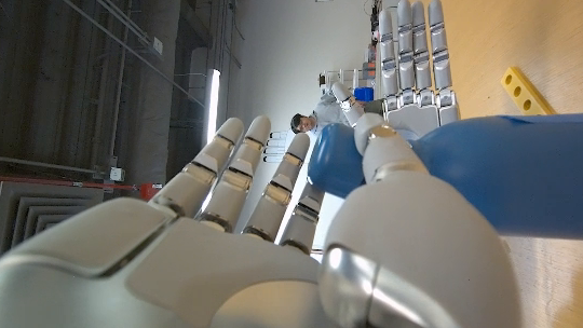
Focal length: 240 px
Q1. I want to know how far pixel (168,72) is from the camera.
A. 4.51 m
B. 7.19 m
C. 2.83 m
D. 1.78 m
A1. C

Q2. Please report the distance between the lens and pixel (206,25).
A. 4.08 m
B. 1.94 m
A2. A

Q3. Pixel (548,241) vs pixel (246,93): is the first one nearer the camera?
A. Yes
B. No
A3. A

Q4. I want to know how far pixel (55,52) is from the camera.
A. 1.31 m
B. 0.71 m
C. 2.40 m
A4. C

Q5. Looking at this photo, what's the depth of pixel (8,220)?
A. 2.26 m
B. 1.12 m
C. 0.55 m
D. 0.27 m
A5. B

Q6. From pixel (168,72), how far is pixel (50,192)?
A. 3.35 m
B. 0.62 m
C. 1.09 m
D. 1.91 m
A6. D

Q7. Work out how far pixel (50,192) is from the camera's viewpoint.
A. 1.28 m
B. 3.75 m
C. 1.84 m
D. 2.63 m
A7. A

